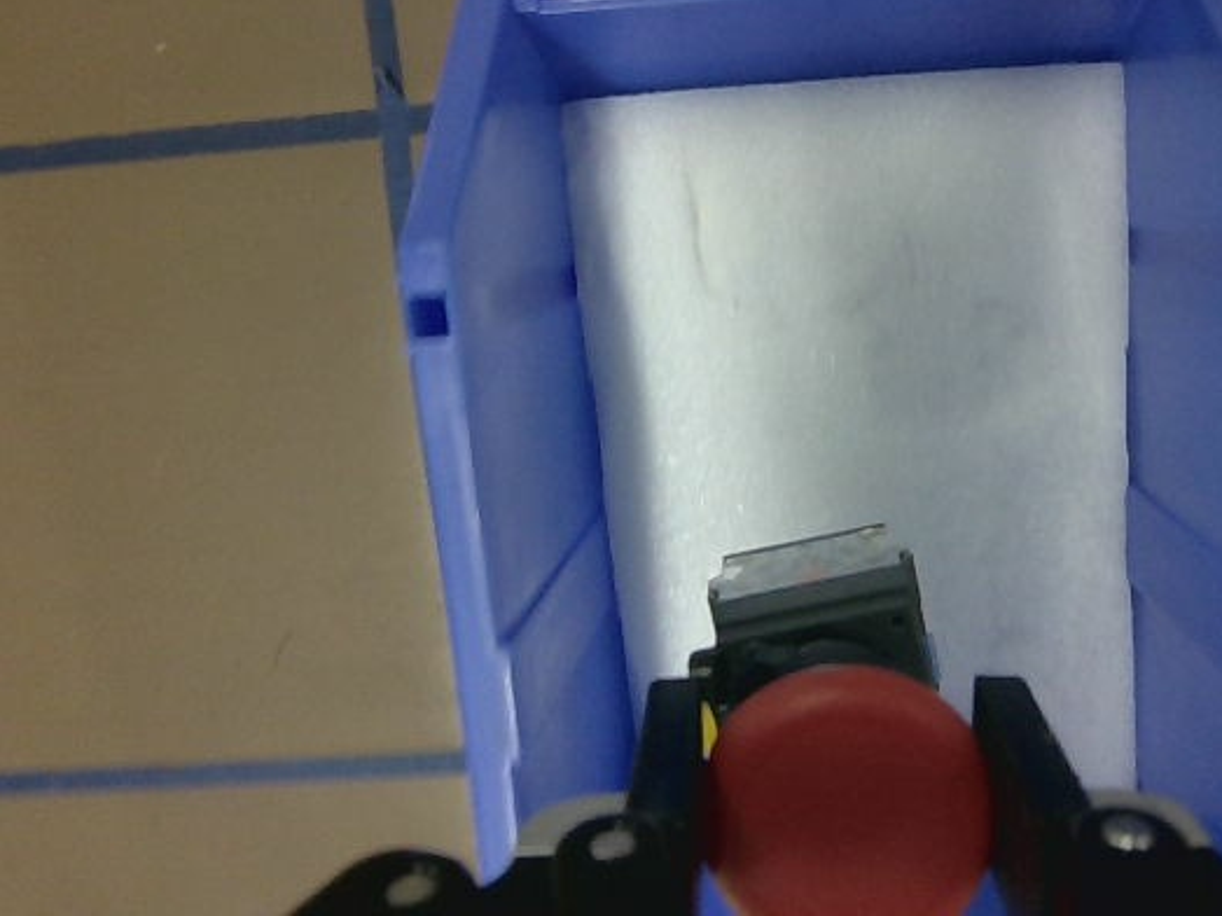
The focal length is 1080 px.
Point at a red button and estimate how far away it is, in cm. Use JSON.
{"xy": [846, 774], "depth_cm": 13.4}
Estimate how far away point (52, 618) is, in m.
0.399
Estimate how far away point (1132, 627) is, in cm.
35.2
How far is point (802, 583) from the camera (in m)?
0.193
